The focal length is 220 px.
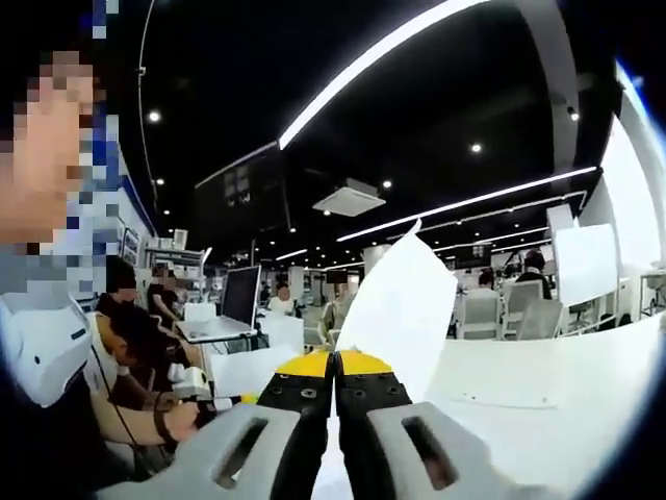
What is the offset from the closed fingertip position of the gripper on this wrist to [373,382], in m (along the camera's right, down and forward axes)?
(0.005, -0.002, -0.050)

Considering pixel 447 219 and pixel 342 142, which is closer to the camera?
pixel 342 142

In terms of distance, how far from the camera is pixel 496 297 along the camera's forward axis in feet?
5.87

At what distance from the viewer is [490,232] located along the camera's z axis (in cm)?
499.0

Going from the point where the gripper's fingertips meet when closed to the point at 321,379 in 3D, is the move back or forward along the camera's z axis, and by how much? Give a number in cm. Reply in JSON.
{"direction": "back", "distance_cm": 4.8}

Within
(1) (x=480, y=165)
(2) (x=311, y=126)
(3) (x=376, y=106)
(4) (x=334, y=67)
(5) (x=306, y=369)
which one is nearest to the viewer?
(5) (x=306, y=369)

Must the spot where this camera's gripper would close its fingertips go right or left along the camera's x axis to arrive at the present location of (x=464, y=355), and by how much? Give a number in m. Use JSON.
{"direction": "right", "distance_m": 0.512}

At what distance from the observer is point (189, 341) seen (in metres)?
0.54

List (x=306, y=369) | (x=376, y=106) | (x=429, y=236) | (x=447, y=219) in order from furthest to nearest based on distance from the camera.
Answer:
(x=429, y=236) → (x=447, y=219) → (x=376, y=106) → (x=306, y=369)

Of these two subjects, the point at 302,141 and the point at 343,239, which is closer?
the point at 302,141

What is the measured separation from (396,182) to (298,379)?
149.81 inches

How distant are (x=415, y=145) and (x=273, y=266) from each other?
437.7 cm

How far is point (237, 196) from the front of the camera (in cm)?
84.6

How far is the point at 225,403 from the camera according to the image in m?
0.28

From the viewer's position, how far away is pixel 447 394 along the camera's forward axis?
42.8 cm

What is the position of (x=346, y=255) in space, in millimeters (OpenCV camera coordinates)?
(333, 83, 5750)

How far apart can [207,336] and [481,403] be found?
0.81 metres

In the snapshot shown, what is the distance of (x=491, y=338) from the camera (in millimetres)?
1756

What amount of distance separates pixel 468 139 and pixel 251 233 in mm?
2971

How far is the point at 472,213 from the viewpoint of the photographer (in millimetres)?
4513

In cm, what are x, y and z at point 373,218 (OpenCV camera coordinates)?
(90.4, -78.1, 489.6)

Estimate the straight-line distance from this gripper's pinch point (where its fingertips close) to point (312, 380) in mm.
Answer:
53

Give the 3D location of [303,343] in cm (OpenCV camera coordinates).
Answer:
(-31.5, 95.5, 216.0)

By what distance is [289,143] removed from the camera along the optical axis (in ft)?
7.00

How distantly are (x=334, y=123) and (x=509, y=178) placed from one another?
10.673ft

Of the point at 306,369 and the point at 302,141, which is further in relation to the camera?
the point at 302,141

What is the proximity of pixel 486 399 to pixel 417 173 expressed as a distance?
11.312ft
